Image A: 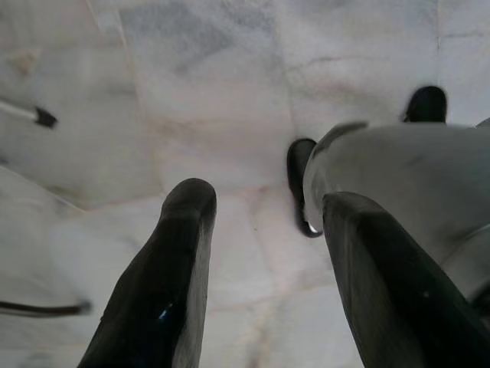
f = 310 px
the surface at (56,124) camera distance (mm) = 588
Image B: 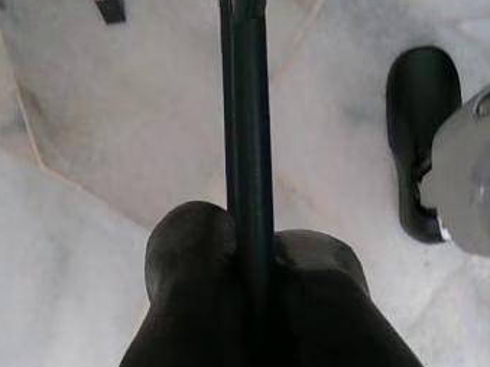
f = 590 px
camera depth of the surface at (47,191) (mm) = 655
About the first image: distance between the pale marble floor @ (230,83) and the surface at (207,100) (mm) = 52
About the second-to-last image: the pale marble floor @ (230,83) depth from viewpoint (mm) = 571
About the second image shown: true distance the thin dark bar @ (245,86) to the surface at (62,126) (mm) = 601
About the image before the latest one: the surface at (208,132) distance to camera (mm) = 590
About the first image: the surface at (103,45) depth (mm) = 557
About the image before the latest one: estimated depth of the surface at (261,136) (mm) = 593
